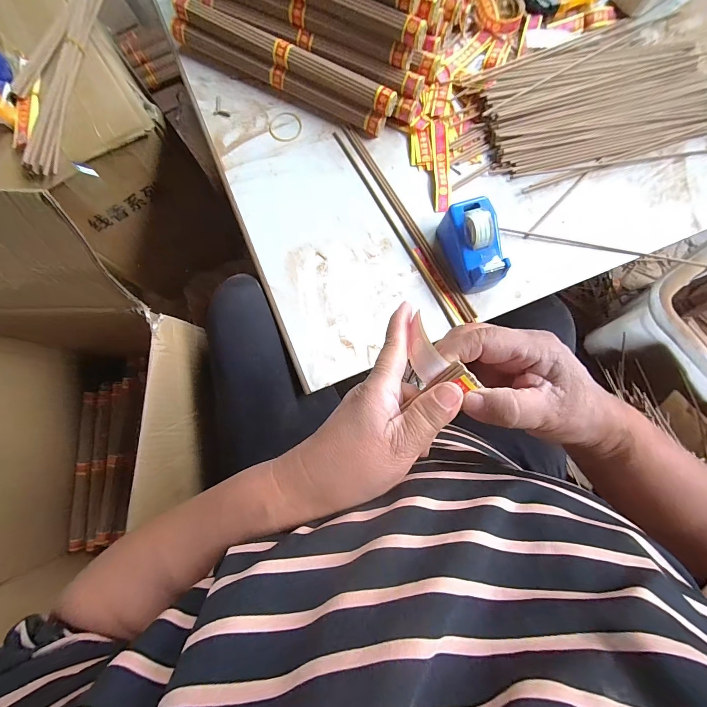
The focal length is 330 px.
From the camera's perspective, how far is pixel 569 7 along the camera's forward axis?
0.474m

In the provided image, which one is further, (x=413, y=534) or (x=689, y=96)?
(x=689, y=96)

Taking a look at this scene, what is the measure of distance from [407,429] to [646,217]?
49.4 centimetres

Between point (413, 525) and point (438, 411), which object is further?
point (438, 411)

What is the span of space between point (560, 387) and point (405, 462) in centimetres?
10.0

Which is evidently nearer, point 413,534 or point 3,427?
point 413,534

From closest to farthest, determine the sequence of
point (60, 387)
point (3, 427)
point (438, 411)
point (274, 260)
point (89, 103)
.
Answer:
point (438, 411) < point (274, 260) < point (89, 103) < point (3, 427) < point (60, 387)

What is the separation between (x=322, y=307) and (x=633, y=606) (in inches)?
13.99

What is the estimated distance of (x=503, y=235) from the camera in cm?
43.2

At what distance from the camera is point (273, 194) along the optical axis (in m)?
0.433

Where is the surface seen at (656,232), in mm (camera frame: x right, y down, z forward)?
(398, -159, 431)

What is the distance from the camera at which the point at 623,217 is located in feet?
1.435

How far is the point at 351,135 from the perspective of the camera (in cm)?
44.8

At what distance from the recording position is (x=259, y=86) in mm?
456

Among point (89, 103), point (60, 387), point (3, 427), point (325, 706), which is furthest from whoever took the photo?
point (60, 387)

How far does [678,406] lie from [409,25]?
2.403 ft

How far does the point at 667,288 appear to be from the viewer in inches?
21.09

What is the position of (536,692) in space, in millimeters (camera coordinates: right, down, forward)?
(64, 118, 115)

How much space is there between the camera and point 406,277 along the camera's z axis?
16.51 inches

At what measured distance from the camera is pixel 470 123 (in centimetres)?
45.3

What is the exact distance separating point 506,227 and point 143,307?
0.482 meters

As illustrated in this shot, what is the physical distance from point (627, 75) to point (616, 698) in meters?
0.680

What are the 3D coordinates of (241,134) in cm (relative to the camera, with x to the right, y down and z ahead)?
(-15.4, -30.0, 44.9)
